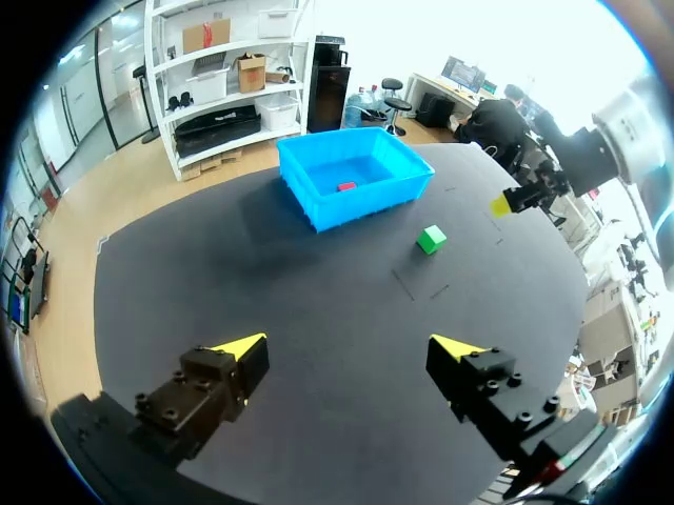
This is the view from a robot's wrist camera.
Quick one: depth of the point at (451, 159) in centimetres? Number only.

54.1

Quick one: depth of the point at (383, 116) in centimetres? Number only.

180.9

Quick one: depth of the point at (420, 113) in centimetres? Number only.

230.5

